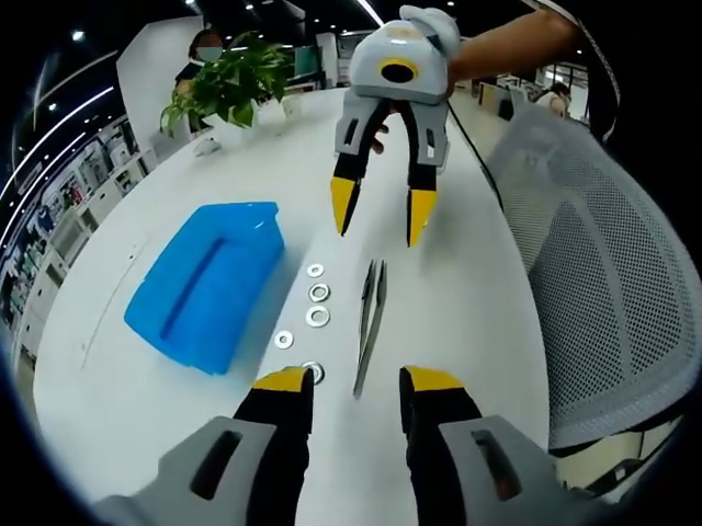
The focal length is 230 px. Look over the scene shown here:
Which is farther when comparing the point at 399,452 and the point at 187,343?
the point at 187,343

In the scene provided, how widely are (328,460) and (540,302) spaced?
10.28 inches

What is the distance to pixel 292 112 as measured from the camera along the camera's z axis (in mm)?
629

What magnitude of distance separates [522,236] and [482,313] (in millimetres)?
173

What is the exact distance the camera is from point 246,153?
491 millimetres

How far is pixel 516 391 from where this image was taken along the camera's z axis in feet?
0.41

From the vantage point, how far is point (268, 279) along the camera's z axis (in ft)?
0.71

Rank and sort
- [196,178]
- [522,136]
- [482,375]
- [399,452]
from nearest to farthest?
[399,452]
[482,375]
[522,136]
[196,178]

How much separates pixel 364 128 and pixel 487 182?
25.0cm

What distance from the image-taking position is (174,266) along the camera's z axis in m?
0.20

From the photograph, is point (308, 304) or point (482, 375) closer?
point (482, 375)

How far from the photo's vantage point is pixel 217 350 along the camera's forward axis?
14.5 centimetres

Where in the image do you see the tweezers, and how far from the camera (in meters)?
(371, 323), 0.180 meters

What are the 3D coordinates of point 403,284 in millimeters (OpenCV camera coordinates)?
(41, 18, 203)

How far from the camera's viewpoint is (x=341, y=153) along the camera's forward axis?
17.8 centimetres

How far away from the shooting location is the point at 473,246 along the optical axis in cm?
22.6

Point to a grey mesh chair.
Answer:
[592,275]

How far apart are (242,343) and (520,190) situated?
1.316ft

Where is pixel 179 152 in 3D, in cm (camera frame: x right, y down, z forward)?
(-81.9, -51.6, 74.6)

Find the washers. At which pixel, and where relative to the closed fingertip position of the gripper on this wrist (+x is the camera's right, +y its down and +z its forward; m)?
(317,317), offset (-0.036, -0.014, 0.072)
